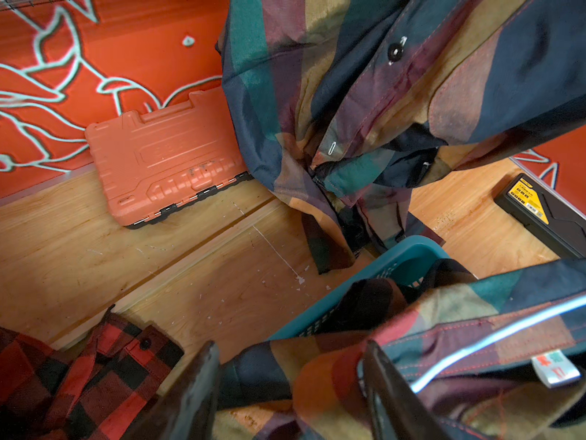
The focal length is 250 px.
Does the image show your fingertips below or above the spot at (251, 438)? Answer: Above
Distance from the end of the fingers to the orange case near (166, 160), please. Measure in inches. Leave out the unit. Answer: 15.3
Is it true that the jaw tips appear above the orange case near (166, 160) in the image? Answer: No
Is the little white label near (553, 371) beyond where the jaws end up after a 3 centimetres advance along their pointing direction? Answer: No
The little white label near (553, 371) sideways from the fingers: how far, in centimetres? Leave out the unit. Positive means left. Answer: -13.0
